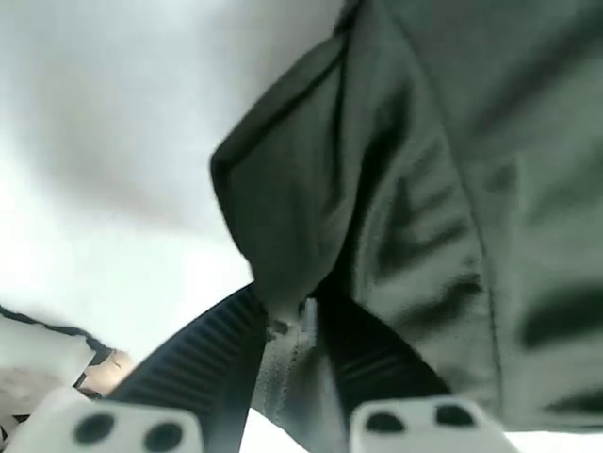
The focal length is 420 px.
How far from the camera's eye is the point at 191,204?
0.121 meters

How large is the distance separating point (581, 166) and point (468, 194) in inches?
1.07

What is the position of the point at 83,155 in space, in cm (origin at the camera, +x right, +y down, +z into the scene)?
(-6.2, -2.0, 11.7)

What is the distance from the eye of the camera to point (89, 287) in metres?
0.141

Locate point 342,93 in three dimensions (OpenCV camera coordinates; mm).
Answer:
(8, -32, 102)

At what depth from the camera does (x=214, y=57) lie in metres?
0.101

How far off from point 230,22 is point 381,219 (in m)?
0.062

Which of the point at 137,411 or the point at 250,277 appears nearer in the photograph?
the point at 137,411

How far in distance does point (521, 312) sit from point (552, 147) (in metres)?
0.051

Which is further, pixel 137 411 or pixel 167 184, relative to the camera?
pixel 167 184

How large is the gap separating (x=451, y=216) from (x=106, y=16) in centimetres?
9.9

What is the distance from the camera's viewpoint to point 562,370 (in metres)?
0.134

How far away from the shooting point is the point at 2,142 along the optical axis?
0.387ft

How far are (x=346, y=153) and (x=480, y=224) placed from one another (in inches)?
1.65

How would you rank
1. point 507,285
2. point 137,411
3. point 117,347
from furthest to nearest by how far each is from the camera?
point 117,347
point 507,285
point 137,411

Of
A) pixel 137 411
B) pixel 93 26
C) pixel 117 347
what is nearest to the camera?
pixel 137 411

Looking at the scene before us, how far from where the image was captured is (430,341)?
0.444ft

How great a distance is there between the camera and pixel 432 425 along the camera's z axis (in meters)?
0.073

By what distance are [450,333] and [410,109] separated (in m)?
0.072

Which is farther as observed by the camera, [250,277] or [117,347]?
[117,347]

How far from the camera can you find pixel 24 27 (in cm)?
10.2

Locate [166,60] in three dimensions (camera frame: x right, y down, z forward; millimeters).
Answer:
(-35, -40, 103)

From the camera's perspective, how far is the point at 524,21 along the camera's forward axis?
0.091m
